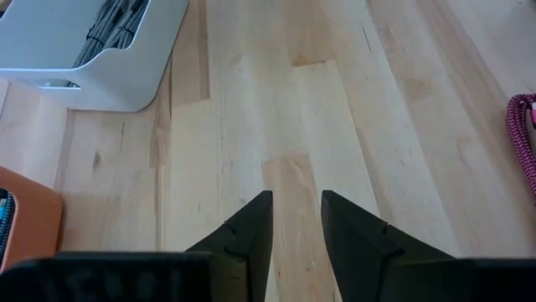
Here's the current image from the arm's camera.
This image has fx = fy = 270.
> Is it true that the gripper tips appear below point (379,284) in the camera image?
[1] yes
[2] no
[2] no
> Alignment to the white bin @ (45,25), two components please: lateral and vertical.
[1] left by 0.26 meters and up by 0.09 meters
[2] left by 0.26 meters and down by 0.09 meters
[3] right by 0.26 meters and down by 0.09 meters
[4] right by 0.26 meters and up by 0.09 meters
[1] left by 0.26 meters and up by 0.09 meters
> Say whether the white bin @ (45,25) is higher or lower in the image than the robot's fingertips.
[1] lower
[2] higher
[2] higher
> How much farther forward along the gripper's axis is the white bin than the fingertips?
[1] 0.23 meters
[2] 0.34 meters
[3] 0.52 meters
[1] 0.23 meters
